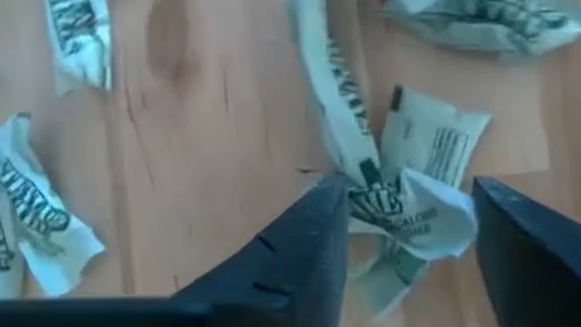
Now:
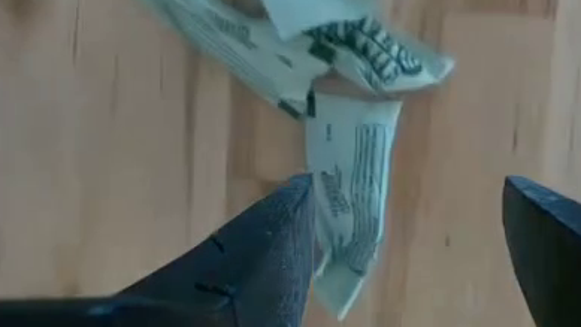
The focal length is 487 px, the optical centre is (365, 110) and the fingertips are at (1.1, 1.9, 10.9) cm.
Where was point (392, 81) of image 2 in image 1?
[537, 37]
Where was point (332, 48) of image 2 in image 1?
[465, 26]
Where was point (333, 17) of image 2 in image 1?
out of view
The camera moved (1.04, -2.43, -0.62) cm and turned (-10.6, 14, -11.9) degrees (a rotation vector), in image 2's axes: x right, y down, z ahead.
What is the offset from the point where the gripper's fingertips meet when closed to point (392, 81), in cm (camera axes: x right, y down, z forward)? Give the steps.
Match in image 1: (537, 37)
Lens distortion: small
Corrected for the turn = (537, 37) rotated by (10.6, -14, 11.9) degrees = (436, -27)
Disparity in y = -27 − 81 = -108 px
Pixels from centre = -27 − 110 = -137 px
Depth = (focal length × move down − pixels from centre × move ahead) / disparity = (487 × (-2.43) − (-137) × (-0.62)) / (-108) = (-1183.41 − 84.94) / (-108) = -1268.35 / (-108) = 11.7 cm
Right of the camera = (x − centre x) × depth / focal length = (392 − 365) × 11.7 / 487 = 0.6 cm
Down from the camera = (y − centre y) × depth / focal length = (81 − 110) × 11.7 / 487 = -0.7 cm
Offset = (right, down, depth) − fingertips = (0.6, -0.7, 11.7) − (1.1, 1.9, 10.9) = (-0.5, -2.6, 0.8) cm
Between the fingers? no
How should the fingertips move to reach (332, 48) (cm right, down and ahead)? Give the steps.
Match in image 1: (465, 26)
Lens distortion: small
Corrected for the turn = (465, 26) rotated by (10.6, -14, 11.9) degrees = (372, -56)
Disparity in y = -56 − 48 = -104 px
Pixels from centre = -56 − 110 = -166 px
Depth = (focal length × move down − pixels from centre × move ahead) / disparity = (487 × (-2.43) − (-166) × (-0.62)) / (-104) = (-1183.41 − 102.92) / (-104) = -1286.33 / (-104) = 12.4 cm
Right of the camera = (x − centre x) × depth / focal length = (332 − 365) × 12.4 / 487 = -0.8 cm
Down from the camera = (y − centre y) × depth / focal length = (48 − 110) × 12.4 / 487 = -1.6 cm
Offset = (right, down, depth) − fingertips = (-0.8, -1.6, 12.4) − (1.1, 1.9, 10.9) = (-1.9, -3.5, 1.5) cm
Between the fingers? no
